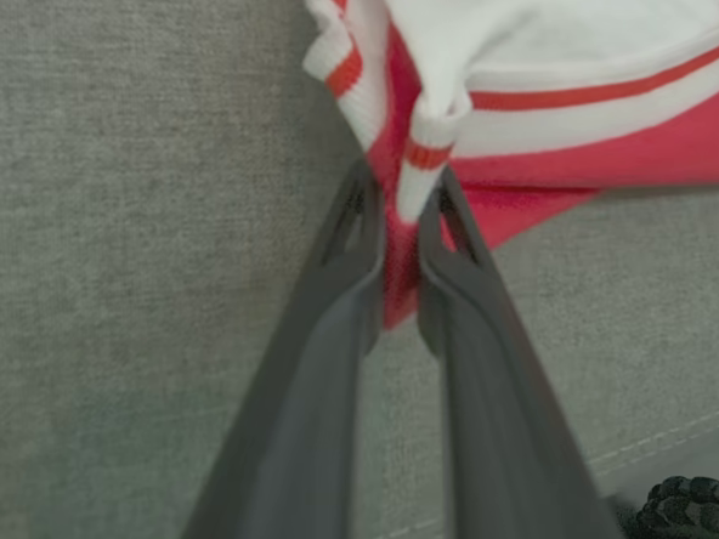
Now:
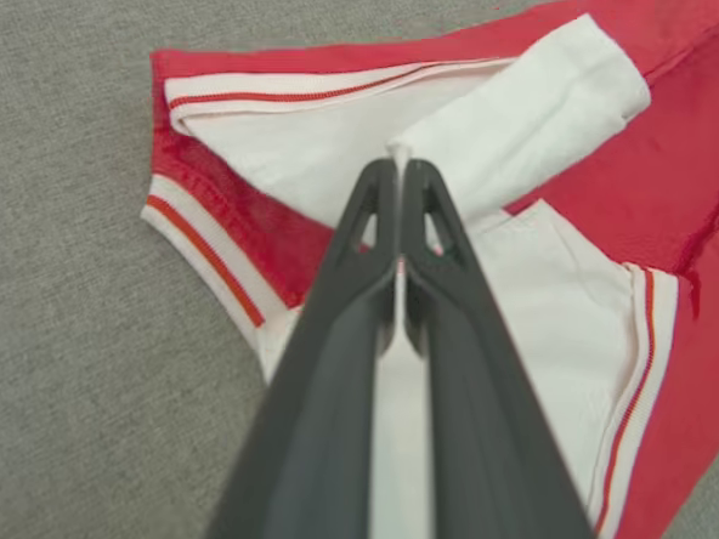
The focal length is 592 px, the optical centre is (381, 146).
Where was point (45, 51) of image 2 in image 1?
out of view
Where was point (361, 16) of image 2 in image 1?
out of view
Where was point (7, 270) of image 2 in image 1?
out of view
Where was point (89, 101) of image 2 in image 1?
out of view
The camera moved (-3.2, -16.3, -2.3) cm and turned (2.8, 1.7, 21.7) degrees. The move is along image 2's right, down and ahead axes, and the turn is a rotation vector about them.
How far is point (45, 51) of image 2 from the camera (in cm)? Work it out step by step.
Match in image 1: out of view, so can't triangulate
Estimated depth: about 21.3 cm
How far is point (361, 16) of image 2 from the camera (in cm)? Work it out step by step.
Match in image 1: out of view, so can't triangulate
Estimated depth: about 26.2 cm
